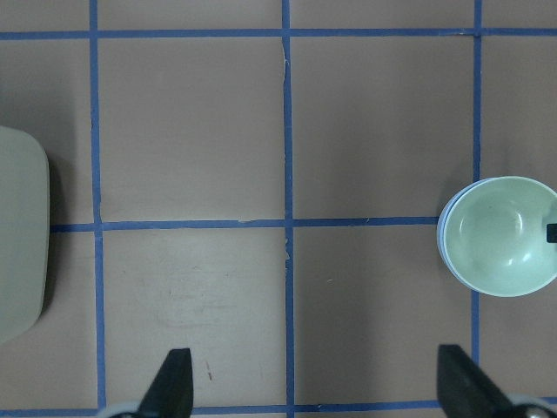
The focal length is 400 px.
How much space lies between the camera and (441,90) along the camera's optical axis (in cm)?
51.3

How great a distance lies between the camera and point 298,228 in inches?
20.23

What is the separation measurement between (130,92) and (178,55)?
7.7cm

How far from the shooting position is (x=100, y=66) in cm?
50.2

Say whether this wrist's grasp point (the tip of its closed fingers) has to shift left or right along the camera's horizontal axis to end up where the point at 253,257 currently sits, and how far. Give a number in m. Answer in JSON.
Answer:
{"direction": "left", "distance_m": 0.047}

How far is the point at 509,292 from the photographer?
0.47m

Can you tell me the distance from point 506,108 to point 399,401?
1.318 feet

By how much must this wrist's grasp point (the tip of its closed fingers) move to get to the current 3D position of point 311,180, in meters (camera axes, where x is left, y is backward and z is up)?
(-0.026, -0.352, 0.096)

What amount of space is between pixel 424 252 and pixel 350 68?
253mm

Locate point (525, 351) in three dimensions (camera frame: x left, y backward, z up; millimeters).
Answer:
(-321, -528, -185)

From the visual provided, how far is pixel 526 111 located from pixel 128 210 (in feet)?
1.72

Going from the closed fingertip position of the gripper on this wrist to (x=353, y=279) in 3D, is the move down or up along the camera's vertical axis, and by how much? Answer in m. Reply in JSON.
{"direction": "down", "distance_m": 0.030}

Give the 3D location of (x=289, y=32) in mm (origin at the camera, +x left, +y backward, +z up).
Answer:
(-11, -507, 223)

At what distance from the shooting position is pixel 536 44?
514 millimetres

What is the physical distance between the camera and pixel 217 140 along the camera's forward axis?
508mm

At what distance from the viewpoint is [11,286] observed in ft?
1.39

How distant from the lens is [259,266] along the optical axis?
51.4cm

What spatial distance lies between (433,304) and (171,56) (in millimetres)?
460

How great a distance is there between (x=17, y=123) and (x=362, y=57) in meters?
0.44

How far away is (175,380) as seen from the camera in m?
0.12

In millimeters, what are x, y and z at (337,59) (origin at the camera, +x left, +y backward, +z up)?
(-71, -509, 190)

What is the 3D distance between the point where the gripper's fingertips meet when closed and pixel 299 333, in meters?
0.37
